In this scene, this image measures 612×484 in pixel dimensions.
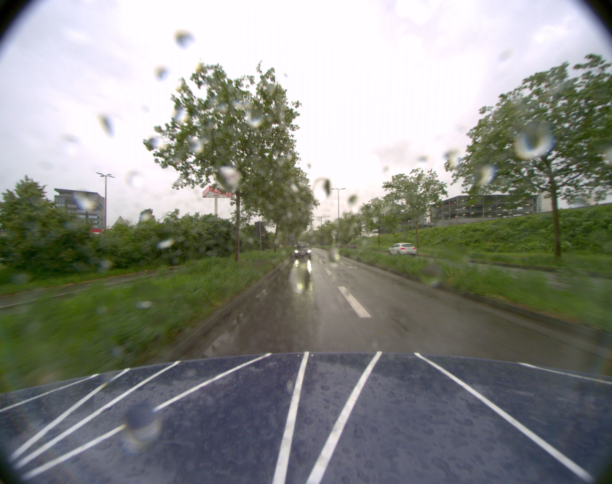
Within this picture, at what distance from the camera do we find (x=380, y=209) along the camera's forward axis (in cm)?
4263

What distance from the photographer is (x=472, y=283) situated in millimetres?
5949

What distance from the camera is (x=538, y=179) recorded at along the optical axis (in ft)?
46.5

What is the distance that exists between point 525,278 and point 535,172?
12903 mm

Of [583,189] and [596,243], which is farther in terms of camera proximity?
[596,243]

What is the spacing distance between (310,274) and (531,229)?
33795 millimetres

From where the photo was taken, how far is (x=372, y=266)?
1383cm

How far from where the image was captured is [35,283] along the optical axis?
340 inches

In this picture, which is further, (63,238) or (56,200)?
(56,200)

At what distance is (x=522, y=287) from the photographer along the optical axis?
5.18 metres

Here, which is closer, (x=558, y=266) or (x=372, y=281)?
(x=372, y=281)

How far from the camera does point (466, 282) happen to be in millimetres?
6610

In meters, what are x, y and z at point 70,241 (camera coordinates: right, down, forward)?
(-10.90, -0.11, 9.90)

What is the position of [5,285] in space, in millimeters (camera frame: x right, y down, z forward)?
(-11103, 1490, 7898)

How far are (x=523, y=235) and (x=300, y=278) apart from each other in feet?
112

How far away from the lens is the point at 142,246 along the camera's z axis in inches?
496

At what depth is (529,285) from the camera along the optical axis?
5715 mm

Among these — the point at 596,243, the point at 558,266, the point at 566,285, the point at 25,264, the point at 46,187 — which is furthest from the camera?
the point at 596,243

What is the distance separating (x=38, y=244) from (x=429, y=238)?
56.4 meters

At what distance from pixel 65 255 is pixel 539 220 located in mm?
46317

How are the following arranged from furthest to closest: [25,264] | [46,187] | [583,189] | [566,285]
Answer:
1. [46,187]
2. [583,189]
3. [25,264]
4. [566,285]

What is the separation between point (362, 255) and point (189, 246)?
46.0ft

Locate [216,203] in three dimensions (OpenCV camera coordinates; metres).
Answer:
(-30.63, -13.63, 72.28)
